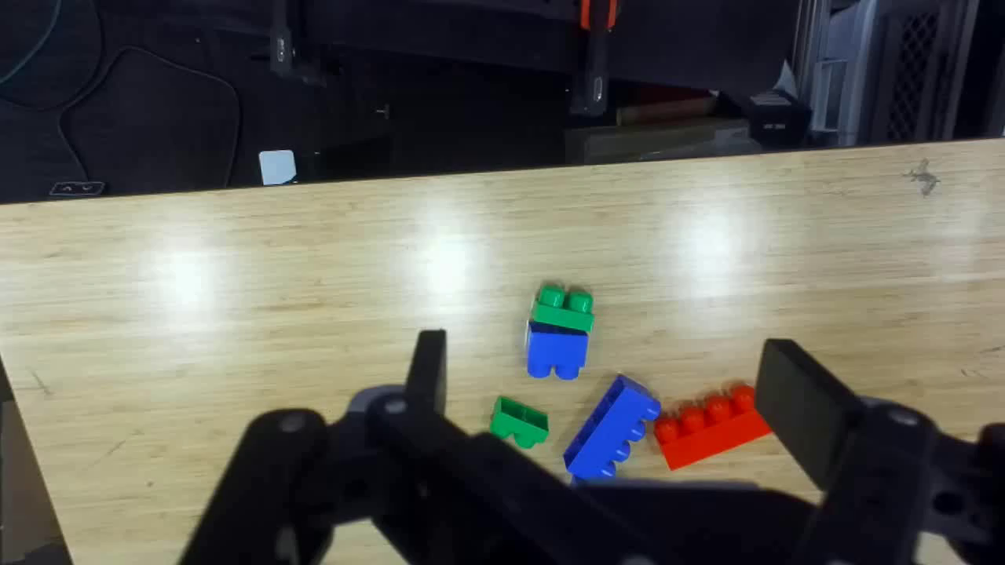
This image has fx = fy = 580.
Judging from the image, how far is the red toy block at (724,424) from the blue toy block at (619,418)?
123 mm
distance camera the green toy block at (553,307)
610 mm
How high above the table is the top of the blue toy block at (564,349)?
34 mm
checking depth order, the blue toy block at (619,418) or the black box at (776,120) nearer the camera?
The blue toy block
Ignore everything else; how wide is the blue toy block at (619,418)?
58 mm
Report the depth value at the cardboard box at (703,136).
1226 mm
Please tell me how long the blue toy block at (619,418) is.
136 mm
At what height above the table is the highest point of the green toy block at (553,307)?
36 mm
